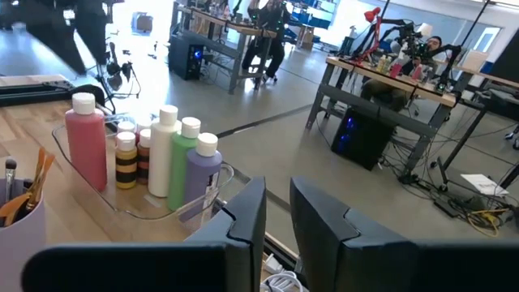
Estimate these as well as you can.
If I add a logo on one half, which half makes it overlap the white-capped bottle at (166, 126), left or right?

Left

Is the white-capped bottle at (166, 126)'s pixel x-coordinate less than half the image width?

Yes

